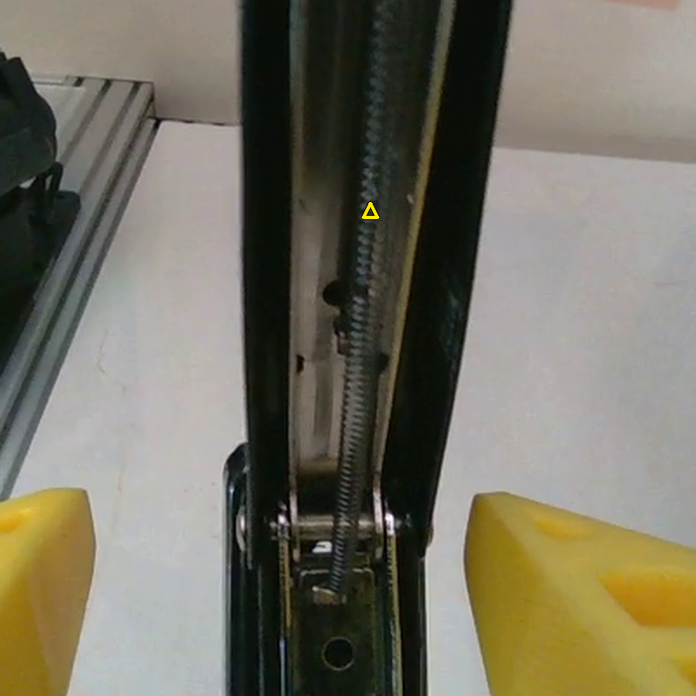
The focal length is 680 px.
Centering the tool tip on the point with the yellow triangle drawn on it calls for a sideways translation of 0.8 cm to the right.
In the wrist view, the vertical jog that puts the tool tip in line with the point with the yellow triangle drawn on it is 5.0 cm up.
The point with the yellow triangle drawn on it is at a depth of 6.3 cm.
